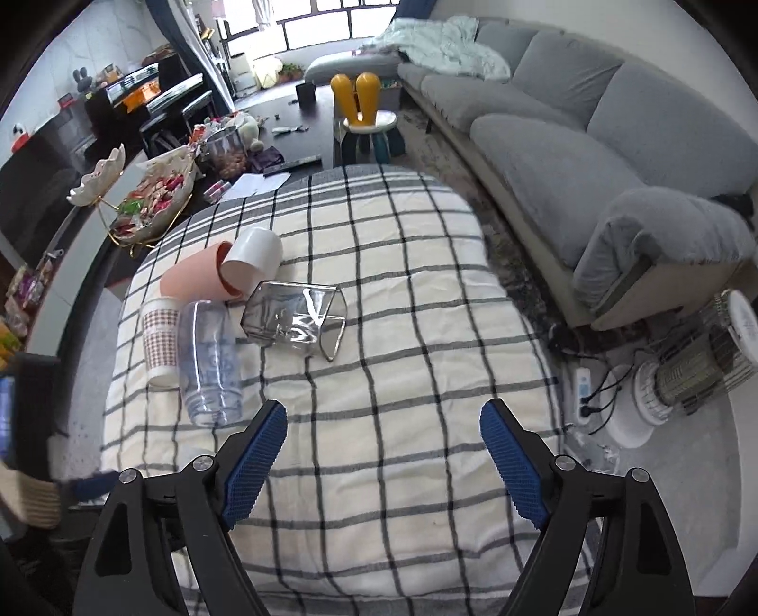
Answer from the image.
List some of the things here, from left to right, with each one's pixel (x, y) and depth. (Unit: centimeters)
candy bowl: [148, 211]; 51.1 cm
checkered paper cup: [160, 315]; 26.6 cm
white cup: [186, 455]; 24.5 cm
pink cup: [197, 276]; 29.1 cm
clear plastic bottle: [210, 379]; 23.3 cm
clear glass cup: [225, 149]; 61.2 cm
white cup: [256, 256]; 30.0 cm
clear glass cup: [310, 320]; 26.1 cm
yellow and white stool: [365, 126]; 110.4 cm
white power strip: [582, 388]; 69.7 cm

